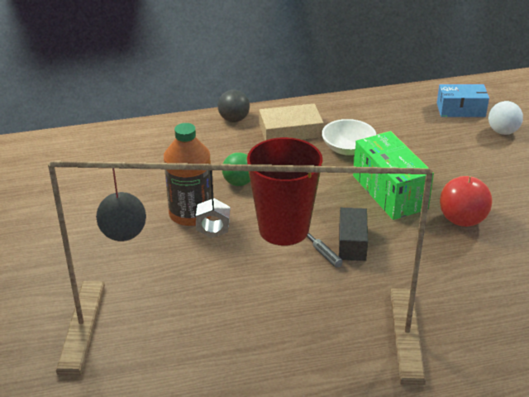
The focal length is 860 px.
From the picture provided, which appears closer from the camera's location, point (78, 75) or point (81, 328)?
point (81, 328)

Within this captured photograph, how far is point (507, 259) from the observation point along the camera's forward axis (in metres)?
1.232

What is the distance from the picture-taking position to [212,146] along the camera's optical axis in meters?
1.460

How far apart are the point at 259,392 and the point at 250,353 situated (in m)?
0.064

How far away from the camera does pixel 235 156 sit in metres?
1.344

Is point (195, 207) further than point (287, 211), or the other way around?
point (195, 207)

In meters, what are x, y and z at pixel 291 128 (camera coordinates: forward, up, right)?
(1.457, 0.118, 0.045)

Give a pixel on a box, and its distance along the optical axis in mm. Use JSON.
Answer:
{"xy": [391, 187], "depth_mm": 1279}

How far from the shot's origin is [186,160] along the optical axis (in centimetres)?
122.8

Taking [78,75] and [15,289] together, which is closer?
[15,289]

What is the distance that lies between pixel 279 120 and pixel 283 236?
0.484m

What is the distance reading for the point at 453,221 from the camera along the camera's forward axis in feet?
4.168

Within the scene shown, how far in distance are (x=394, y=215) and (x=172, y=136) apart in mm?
423

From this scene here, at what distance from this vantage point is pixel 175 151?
1.232 meters

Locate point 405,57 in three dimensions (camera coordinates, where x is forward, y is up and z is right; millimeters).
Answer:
(3568, 584, 584)

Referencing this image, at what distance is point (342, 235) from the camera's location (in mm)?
1216

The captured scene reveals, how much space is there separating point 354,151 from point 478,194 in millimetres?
241

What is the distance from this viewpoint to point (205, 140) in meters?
1.476
